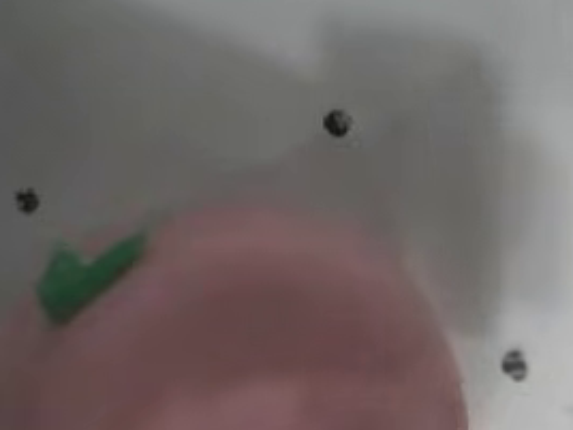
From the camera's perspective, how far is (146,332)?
130 millimetres

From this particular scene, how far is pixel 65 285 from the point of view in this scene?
13.8 cm

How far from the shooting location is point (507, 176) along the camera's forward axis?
16.5 centimetres

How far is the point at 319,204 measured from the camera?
16.5 cm

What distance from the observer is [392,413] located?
134 millimetres

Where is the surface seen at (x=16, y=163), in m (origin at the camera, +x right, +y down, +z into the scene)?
(-0.041, -0.008, 0.164)

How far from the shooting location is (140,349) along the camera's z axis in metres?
0.129

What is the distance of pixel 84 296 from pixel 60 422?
0.055ft

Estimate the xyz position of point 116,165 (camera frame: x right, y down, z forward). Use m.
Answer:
(-0.026, -0.007, 0.164)

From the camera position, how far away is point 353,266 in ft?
0.468

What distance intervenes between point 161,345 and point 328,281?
2.3 cm

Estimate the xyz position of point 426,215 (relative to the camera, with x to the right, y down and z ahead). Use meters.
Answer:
(0.021, 0.000, 0.166)

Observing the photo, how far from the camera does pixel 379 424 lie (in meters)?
0.133

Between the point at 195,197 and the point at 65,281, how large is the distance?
3.2 centimetres

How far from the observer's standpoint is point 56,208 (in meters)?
0.165

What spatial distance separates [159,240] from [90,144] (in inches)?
1.16

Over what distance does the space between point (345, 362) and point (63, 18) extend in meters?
0.069

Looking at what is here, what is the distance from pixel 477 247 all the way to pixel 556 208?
0.042 feet
